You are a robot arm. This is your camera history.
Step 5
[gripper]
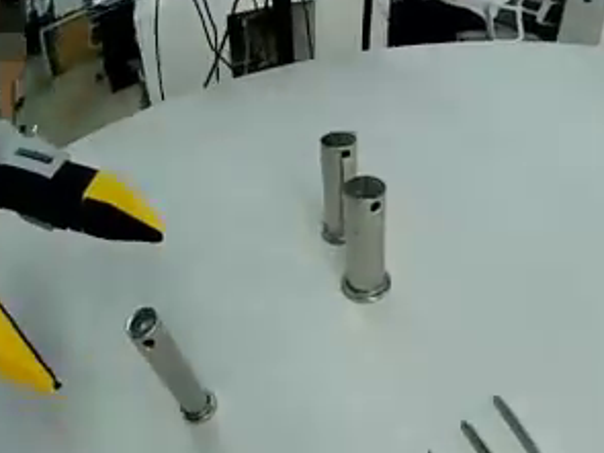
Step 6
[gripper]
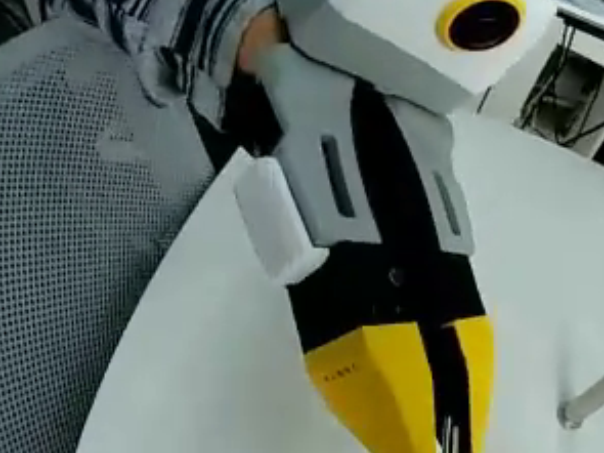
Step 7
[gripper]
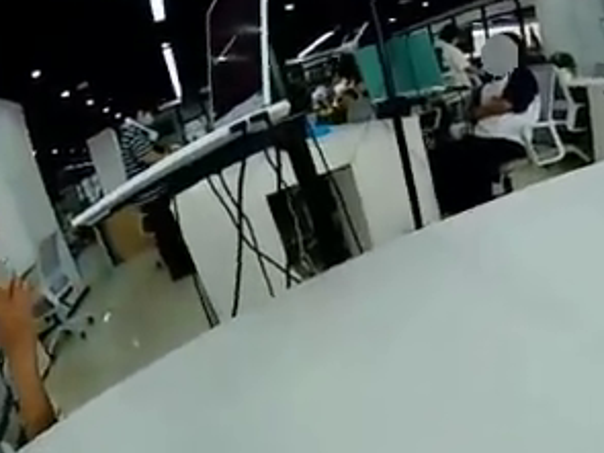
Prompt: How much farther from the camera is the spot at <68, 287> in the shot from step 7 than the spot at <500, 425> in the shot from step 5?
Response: 157.4 in

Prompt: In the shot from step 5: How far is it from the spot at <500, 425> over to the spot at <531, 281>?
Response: 3.7 in

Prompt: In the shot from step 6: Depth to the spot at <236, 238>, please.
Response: 11.1 in

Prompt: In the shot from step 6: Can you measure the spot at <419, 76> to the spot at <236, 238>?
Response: 6.9 in

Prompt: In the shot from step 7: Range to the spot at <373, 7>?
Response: 57.2 in

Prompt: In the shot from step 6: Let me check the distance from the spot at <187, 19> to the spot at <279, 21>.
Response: 2.1 in

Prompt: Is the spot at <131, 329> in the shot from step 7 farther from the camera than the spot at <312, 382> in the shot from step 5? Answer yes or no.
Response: yes

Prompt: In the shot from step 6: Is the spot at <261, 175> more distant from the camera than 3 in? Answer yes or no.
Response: yes

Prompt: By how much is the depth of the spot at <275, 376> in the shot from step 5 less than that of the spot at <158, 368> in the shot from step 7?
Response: 7.3 in

